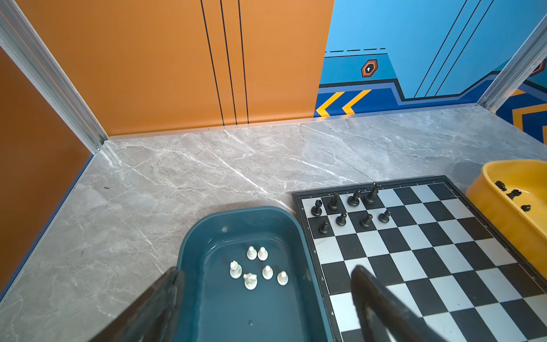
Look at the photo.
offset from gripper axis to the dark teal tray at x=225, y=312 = left: 2.1 in, down: 7.4 in
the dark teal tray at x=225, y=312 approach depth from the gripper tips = 3.4 in
